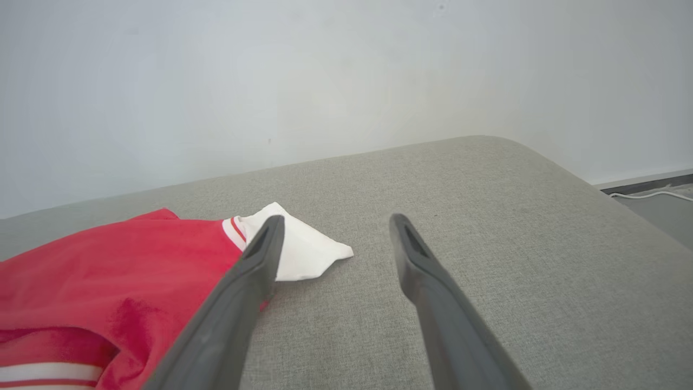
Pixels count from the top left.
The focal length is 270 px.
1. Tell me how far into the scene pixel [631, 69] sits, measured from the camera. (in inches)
22 inches
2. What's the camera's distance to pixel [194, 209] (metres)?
0.35 metres
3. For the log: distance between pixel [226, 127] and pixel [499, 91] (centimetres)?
59 centimetres
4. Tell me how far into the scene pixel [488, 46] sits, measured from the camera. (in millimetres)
522 millimetres
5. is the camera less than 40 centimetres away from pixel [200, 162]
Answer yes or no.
No
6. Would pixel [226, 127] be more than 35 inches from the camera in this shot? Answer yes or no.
No
